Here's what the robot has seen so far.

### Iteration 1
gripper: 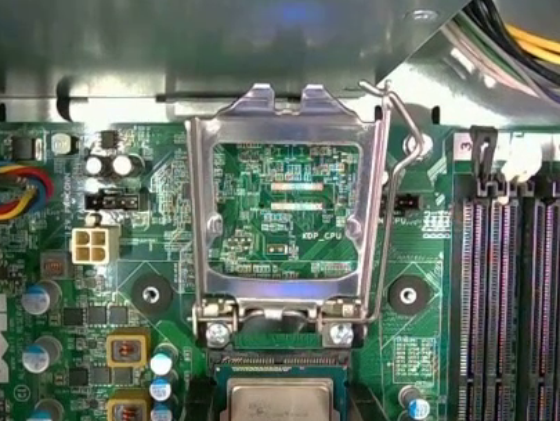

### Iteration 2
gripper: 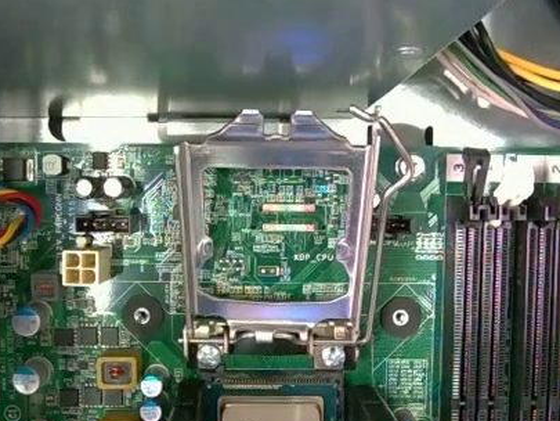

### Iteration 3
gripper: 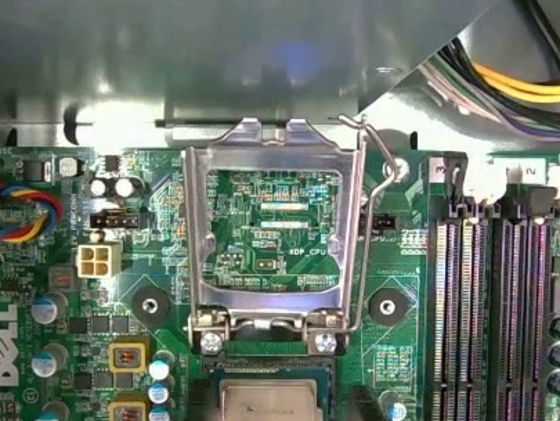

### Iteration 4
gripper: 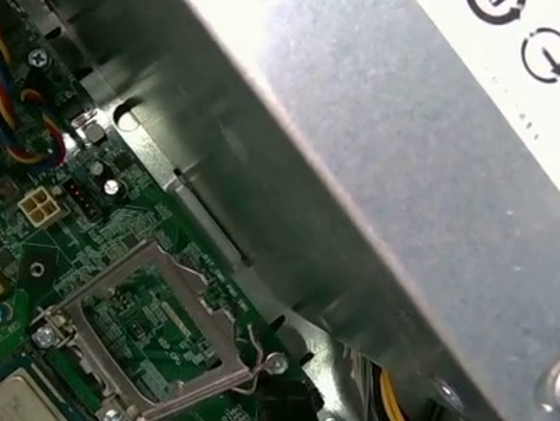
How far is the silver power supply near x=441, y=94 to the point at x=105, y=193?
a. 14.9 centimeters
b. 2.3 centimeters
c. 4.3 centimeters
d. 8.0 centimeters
a. 14.9 centimeters
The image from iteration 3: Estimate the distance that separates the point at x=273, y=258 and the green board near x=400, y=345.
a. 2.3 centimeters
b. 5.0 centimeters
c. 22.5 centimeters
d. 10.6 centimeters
b. 5.0 centimeters
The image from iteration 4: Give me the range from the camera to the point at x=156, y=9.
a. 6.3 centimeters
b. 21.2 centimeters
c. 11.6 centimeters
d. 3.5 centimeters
a. 6.3 centimeters
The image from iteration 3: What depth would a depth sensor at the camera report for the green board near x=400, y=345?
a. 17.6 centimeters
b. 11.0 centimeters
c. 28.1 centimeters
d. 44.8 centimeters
a. 17.6 centimeters
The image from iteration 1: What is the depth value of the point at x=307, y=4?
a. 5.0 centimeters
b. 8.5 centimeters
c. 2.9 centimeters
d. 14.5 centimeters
b. 8.5 centimeters
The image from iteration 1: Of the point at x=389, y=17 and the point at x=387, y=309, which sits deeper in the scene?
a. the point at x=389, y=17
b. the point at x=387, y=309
b. the point at x=387, y=309
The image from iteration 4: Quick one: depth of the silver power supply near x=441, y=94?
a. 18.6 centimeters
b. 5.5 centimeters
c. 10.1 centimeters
b. 5.5 centimeters
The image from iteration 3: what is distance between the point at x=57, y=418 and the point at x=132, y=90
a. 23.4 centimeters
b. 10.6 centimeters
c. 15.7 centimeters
b. 10.6 centimeters
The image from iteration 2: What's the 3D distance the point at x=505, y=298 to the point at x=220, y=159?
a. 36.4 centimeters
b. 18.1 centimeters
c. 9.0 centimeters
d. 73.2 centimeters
c. 9.0 centimeters
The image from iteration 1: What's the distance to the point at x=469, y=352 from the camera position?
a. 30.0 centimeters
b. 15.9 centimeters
b. 15.9 centimeters
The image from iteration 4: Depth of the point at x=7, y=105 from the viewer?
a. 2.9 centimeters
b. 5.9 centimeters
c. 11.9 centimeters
c. 11.9 centimeters
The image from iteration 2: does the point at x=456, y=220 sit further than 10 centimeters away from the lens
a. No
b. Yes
b. Yes
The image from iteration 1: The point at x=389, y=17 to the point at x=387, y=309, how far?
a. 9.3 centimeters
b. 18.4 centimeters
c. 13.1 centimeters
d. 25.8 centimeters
a. 9.3 centimeters
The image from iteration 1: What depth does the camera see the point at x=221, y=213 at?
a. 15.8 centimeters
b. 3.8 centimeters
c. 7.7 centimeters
a. 15.8 centimeters
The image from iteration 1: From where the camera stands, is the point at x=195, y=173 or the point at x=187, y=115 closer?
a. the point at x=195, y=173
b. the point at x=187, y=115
a. the point at x=195, y=173
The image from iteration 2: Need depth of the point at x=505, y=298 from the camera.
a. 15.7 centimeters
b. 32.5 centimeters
a. 15.7 centimeters
